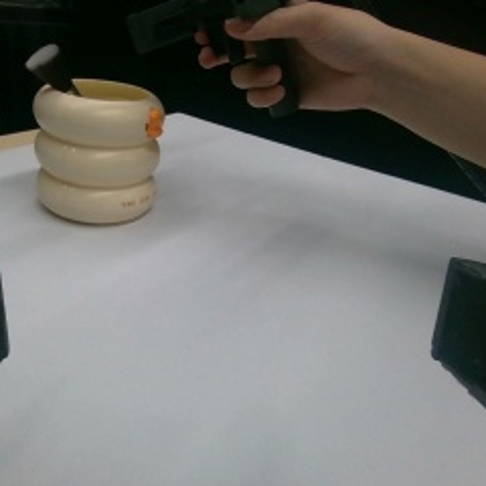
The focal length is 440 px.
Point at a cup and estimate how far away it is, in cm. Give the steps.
Location: (100, 126)
Edges: (35, 151), (158, 151)
Size in pixels = 158 − 35 = 123 px
Physical size ≈ 9.7 cm
Distance from the camera = focal length × physical size / size in pixels = 440 × 9.7 / 123 = 34.7 cm
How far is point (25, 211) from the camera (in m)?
0.367
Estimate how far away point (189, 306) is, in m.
0.286
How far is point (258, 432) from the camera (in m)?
0.210
